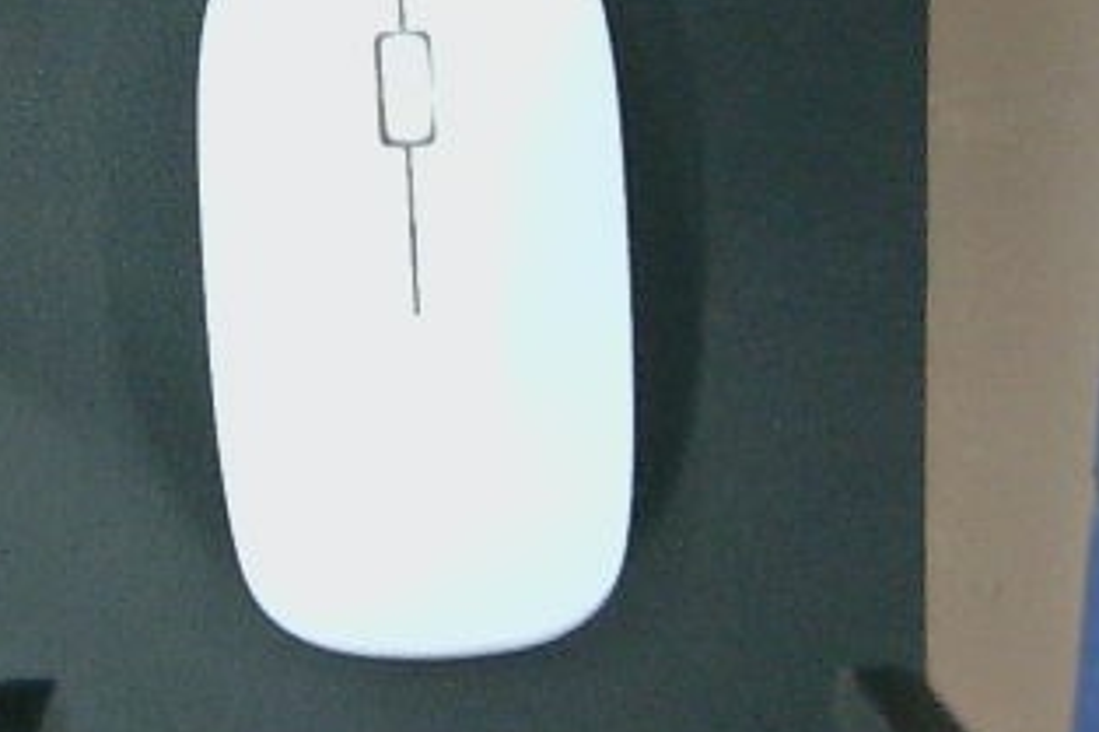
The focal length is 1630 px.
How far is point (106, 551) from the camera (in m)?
0.254
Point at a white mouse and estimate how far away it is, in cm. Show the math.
Pixel: (414, 215)
Edge pixels: (204, 284), (626, 260)
Size in pixels = √((626 − 204)² + (284 − 260)²) = 423 px
Real size ≈ 5.8 cm
Depth = focal length × real size ÷ size in pixels = 1630 × 5.8 ÷ 423 = 22.3 cm
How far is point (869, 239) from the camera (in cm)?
24.0
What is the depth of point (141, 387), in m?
0.250
